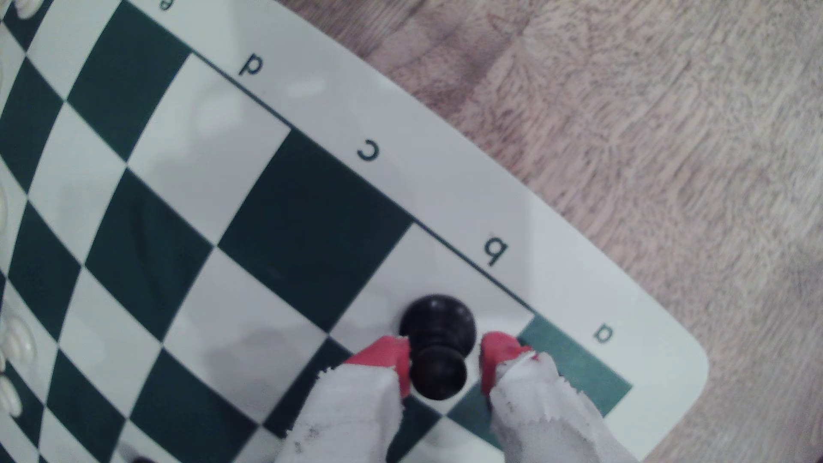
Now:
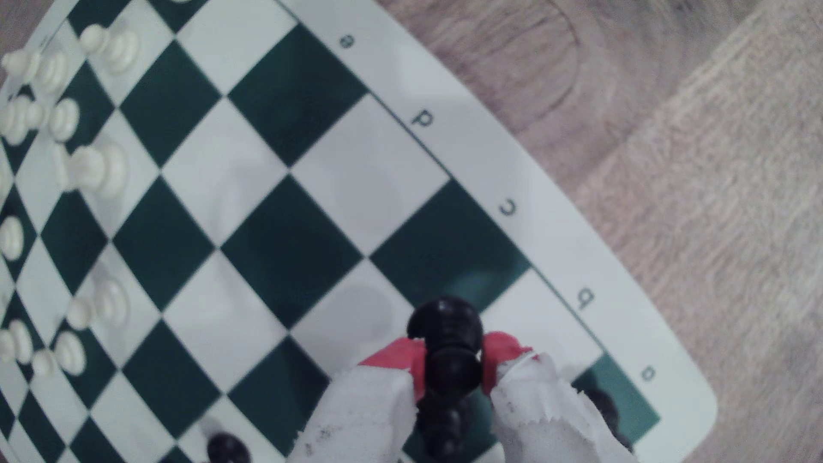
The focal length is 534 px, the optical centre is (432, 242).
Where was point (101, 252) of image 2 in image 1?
[4, 291]
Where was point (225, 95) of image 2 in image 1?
[63, 99]
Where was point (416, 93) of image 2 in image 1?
[240, 35]
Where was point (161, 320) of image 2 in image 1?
[59, 351]
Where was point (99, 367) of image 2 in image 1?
[32, 405]
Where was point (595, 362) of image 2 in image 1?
[526, 328]
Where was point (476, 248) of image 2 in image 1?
[341, 209]
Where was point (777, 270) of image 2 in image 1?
[766, 175]
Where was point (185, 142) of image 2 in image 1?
[40, 160]
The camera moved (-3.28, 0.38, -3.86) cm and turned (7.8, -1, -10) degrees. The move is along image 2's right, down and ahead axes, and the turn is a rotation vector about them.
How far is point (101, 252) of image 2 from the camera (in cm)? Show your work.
Same point in image 1: (4, 291)
Lens distortion: too large to triangulate
Depth by eye ≈ 17.0 cm
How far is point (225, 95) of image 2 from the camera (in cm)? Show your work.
Same point in image 1: (63, 99)
Lens distortion: too large to triangulate
Depth by eye ≈ 16.4 cm
